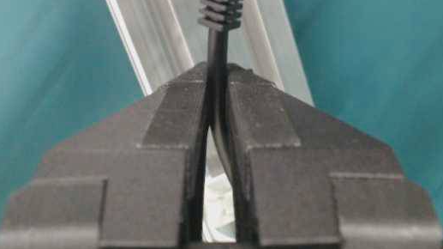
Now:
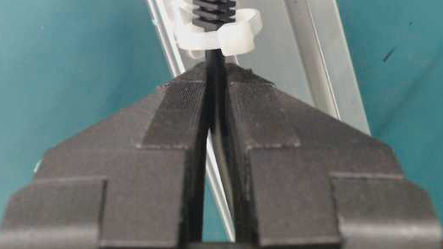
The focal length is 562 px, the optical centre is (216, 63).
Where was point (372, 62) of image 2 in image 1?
out of view
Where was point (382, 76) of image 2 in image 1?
out of view
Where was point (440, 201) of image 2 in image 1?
[369, 88]
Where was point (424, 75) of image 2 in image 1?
out of view
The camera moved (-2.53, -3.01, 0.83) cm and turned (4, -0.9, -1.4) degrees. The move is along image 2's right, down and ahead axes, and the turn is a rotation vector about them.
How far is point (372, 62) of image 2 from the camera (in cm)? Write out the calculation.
Same point in image 1: out of view, so can't triangulate
Depth ≈ 23.0 cm
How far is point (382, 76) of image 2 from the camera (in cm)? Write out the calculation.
Same point in image 1: out of view, so can't triangulate
Depth ≈ 23.3 cm
